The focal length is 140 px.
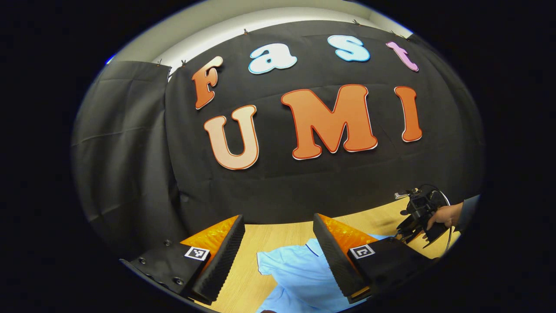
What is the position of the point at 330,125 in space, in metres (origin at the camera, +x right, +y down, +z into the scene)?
(0.204, -0.139, 0.503)

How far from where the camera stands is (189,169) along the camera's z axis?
700 millimetres

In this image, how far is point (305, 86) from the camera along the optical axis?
498 mm

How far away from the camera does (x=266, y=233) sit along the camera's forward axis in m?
0.61

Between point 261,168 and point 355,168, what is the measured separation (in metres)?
0.42

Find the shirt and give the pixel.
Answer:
[299, 274]

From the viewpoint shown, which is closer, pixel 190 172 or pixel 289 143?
pixel 289 143

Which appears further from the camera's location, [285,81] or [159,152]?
[159,152]

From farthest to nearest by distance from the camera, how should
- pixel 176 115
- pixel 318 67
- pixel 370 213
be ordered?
pixel 176 115, pixel 370 213, pixel 318 67

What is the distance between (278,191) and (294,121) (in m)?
0.37

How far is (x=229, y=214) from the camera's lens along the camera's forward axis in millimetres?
719

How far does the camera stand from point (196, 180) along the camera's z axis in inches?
27.67

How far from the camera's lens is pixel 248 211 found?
0.69 m

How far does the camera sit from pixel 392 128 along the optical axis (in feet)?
1.43

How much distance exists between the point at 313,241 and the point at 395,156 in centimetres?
55.0

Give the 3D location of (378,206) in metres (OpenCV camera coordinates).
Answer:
(0.518, 0.285, 0.536)

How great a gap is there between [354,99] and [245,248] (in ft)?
2.84

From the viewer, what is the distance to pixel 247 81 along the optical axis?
548 millimetres
